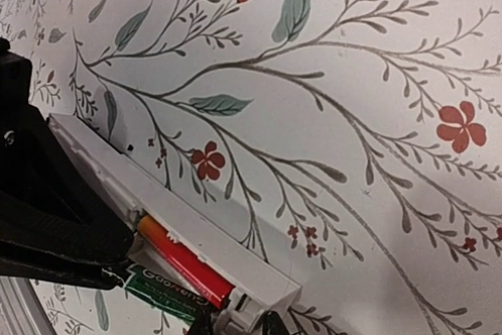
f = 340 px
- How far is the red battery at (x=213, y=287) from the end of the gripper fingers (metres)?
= 0.014
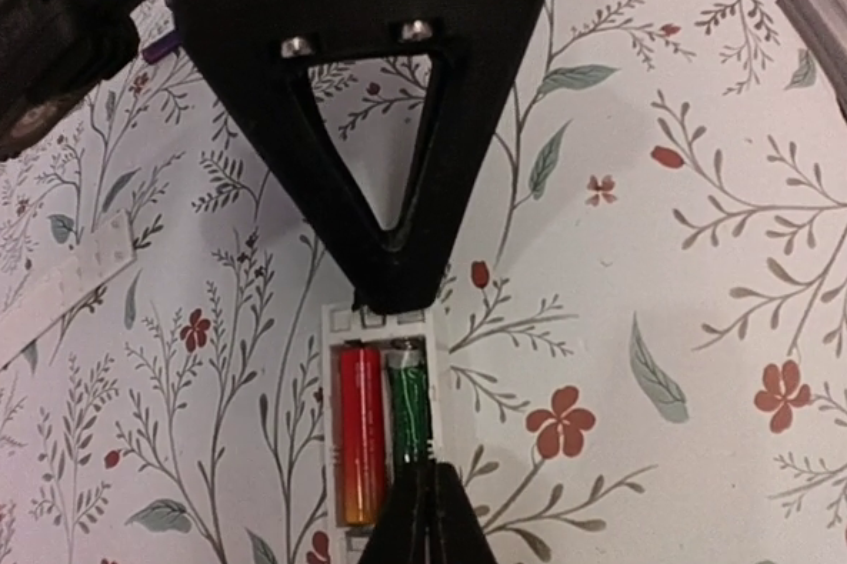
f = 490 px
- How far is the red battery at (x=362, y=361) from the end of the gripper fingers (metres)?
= 0.033
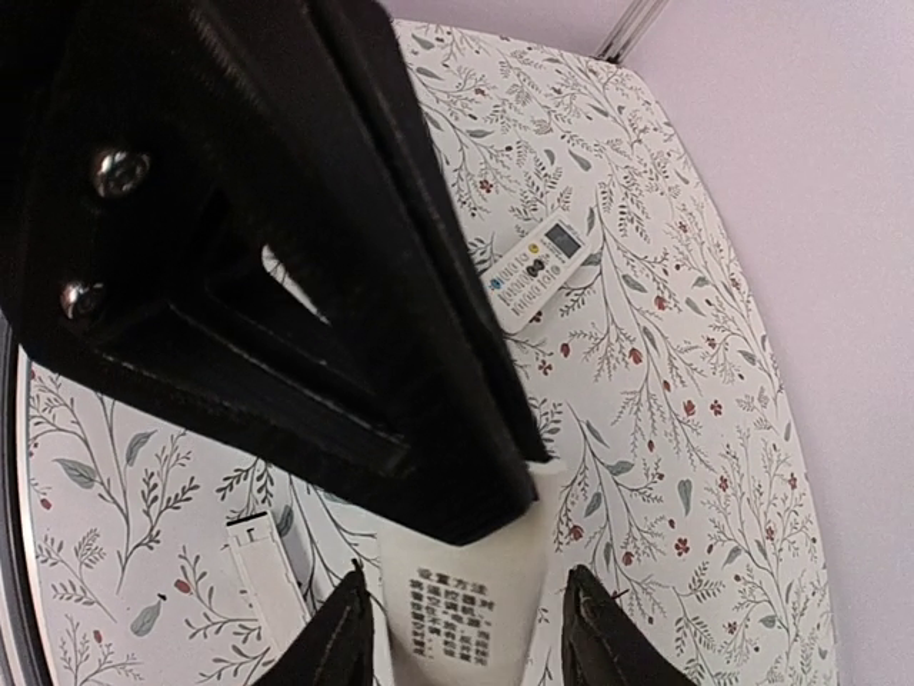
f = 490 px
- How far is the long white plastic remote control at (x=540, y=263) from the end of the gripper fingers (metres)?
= 0.314
